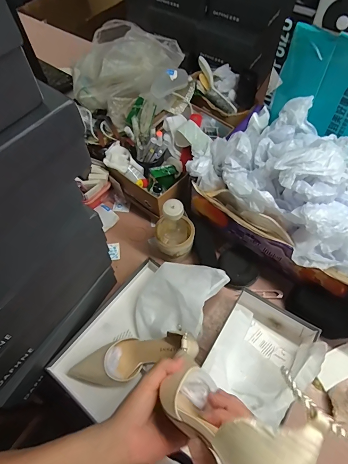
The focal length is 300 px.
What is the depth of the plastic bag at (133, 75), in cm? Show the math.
Opposite edges: (172, 39), (117, 128)
Physical span ≈ 27.9 cm
Span in the image = √((172 − 117)² + (128 − 39)²) = 105 px
Depth = focal length × physical span / span in the image = 300 × 27.9 / 105 = 79.7 cm
